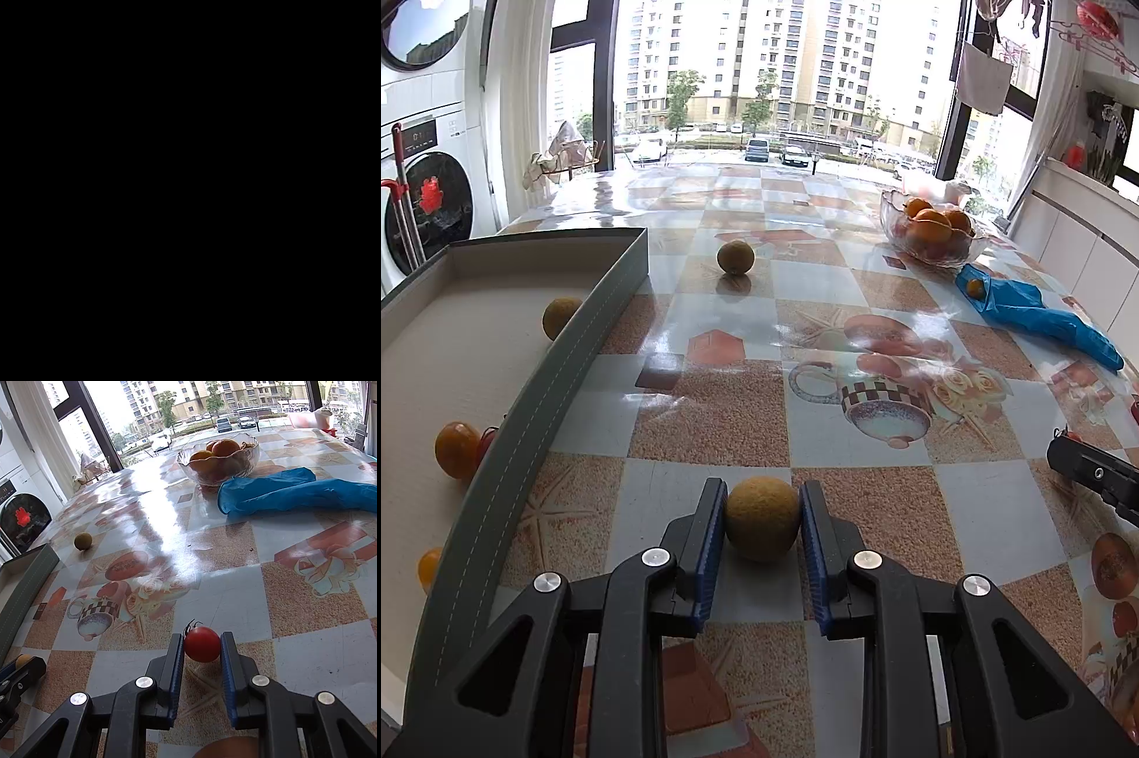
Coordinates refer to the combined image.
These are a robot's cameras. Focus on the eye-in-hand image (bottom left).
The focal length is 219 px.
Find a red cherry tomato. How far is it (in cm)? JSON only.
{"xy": [203, 643], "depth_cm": 11.3}
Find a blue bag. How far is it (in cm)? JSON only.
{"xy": [313, 492], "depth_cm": 18.2}
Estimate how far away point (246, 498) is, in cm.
21.5
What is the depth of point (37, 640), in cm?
18.9
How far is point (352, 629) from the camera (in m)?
0.109
